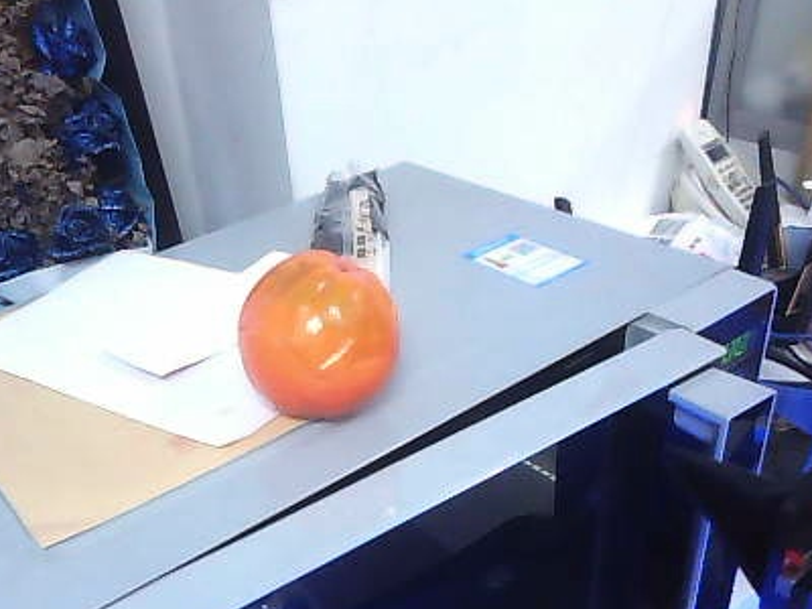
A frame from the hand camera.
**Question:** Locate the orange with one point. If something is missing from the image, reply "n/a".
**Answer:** 317,331

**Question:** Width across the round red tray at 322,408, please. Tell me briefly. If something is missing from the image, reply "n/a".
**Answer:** n/a

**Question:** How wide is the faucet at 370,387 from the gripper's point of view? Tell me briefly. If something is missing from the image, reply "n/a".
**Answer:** n/a

